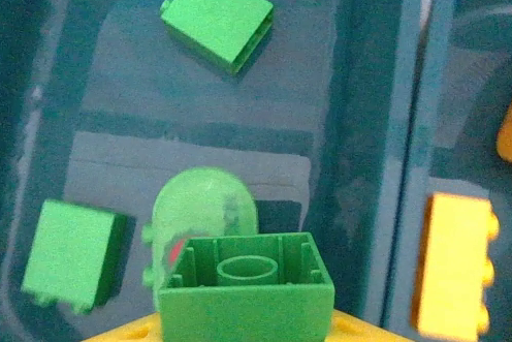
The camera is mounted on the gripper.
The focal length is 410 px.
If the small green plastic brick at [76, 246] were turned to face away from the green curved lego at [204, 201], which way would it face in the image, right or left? left
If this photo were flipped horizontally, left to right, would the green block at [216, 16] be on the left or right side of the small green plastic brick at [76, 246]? left
